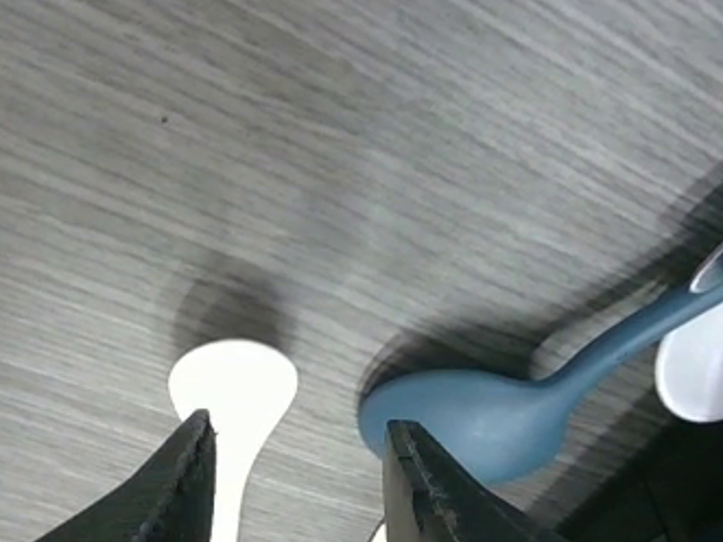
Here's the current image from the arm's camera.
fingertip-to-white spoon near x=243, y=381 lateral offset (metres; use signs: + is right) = -0.012
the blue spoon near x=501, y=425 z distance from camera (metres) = 0.173
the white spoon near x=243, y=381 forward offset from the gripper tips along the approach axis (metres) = 0.016
